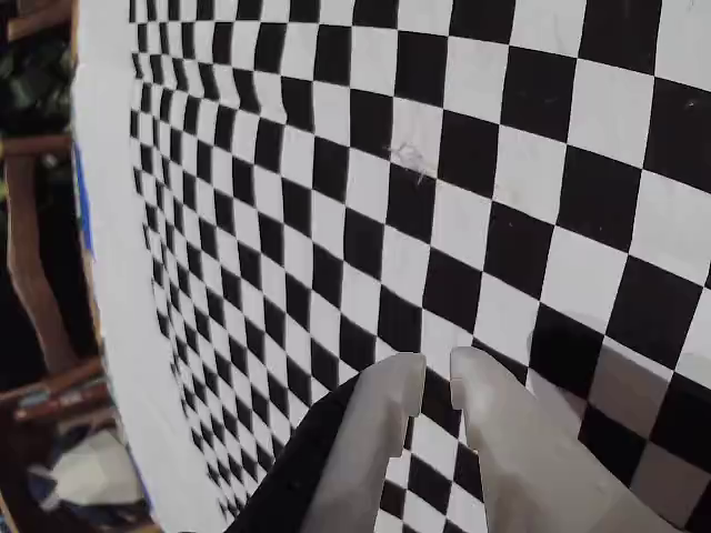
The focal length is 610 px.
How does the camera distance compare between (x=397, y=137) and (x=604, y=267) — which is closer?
(x=604, y=267)

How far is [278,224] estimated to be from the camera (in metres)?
0.238

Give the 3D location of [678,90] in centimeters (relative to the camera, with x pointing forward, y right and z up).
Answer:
(10.8, 5.7, 3.5)

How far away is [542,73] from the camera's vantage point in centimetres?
13.3

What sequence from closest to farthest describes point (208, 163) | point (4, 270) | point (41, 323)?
point (208, 163) → point (41, 323) → point (4, 270)

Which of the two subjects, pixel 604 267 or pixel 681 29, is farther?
pixel 604 267

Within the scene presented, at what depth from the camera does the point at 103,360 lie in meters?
0.632

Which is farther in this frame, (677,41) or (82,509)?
(82,509)

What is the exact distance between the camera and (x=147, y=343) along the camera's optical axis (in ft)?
1.485

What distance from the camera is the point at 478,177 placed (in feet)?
0.512

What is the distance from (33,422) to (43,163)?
2.251 ft

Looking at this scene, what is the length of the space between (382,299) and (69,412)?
1.292 m

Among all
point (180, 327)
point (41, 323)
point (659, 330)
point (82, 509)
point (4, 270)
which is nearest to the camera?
point (659, 330)

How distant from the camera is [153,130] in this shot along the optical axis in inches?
12.97

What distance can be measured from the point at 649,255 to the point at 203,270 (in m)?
0.244

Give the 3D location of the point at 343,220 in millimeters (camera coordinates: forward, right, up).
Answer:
(204, -19, 14)

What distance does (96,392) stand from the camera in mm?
1169

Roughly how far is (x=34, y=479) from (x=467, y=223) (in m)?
1.376

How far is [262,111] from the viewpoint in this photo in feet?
0.749

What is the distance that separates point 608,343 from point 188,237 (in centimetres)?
24.5

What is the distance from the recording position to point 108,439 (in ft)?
4.021

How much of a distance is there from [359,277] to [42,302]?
70.8cm

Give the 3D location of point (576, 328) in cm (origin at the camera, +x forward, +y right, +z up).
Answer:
(14.3, 4.3, -1.6)
